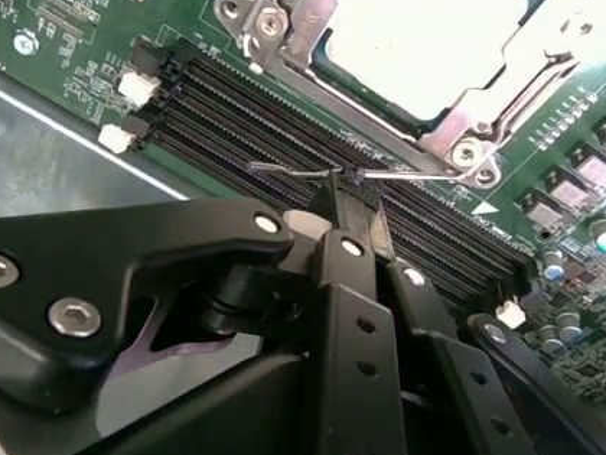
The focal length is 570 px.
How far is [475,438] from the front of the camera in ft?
0.259

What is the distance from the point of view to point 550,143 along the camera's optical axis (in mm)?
174

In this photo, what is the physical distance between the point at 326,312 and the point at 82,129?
139 mm

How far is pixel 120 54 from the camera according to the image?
0.595 feet

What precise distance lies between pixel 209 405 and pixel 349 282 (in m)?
0.045

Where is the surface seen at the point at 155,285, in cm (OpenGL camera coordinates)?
(-2.4, -0.9, -9.4)

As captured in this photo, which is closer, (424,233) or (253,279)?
(253,279)

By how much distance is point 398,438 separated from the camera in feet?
0.238

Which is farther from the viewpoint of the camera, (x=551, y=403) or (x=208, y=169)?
(x=208, y=169)

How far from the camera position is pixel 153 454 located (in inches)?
2.48

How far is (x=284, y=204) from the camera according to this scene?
203 millimetres

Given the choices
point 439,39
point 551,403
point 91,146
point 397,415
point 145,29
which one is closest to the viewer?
point 397,415

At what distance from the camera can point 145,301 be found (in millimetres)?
95

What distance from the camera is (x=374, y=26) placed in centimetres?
15.5

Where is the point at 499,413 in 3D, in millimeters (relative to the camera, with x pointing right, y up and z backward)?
(30, -29, -87)

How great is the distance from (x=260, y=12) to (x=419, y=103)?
0.052 m

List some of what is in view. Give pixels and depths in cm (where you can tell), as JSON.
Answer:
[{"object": "cpu", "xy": [430, 2], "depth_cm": 14.9}, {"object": "thin wire lever", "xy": [292, 172]}]

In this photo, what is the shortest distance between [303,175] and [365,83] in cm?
4.2
